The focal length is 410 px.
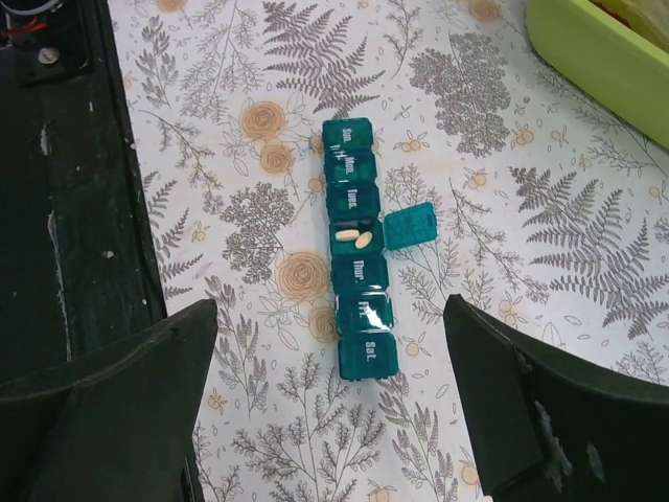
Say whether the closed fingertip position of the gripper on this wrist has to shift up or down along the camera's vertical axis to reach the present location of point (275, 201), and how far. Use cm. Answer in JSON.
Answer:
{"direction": "up", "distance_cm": 6.3}

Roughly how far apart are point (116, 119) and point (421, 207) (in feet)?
0.94

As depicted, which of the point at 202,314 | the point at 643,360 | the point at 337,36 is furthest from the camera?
the point at 337,36

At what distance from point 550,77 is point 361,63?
0.556 ft

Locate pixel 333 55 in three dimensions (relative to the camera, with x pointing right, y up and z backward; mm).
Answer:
(-1, 185, -378)

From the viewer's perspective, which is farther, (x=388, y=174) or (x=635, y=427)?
(x=388, y=174)

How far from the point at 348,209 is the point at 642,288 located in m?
0.23

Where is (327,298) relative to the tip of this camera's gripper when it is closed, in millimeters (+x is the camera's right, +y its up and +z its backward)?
(-4, -13, -162)

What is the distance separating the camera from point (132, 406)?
0.09m

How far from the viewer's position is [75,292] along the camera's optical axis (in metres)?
0.32

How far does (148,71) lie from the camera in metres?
0.38

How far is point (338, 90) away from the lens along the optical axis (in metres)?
0.37

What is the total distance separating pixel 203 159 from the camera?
0.35 metres

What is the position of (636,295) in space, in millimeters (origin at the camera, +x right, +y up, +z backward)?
(225, -30, -303)

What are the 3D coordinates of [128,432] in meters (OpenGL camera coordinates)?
(-0.044, -0.037, -0.086)

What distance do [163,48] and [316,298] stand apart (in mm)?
285

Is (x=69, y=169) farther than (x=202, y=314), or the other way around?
(x=69, y=169)

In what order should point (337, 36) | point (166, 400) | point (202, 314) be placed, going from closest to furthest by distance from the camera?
1. point (166, 400)
2. point (202, 314)
3. point (337, 36)

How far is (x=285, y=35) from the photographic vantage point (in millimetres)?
388

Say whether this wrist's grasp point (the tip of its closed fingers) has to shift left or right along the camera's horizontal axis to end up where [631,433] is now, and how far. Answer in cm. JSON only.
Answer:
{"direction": "right", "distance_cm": 4.3}

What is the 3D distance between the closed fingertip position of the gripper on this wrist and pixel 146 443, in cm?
7.4

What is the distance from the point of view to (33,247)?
332 mm

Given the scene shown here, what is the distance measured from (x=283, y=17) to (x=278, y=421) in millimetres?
364

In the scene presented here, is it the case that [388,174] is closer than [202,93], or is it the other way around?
[388,174]

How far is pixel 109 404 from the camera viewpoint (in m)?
0.08

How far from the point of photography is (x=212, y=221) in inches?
13.13

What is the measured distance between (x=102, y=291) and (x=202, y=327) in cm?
23.6
